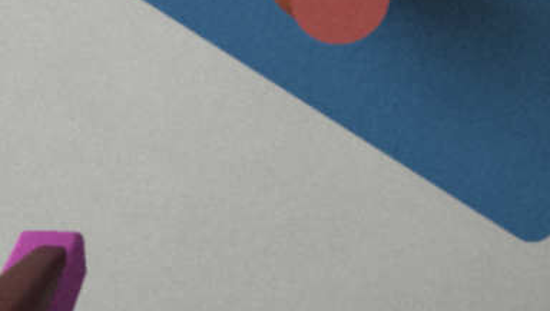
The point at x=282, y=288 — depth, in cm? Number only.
48.9
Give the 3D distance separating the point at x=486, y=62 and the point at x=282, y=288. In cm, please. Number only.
16.0
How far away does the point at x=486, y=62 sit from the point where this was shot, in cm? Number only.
42.7
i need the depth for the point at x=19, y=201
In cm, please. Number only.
46.5
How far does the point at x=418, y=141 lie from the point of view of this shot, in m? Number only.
0.447
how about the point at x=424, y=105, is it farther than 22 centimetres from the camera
Yes.
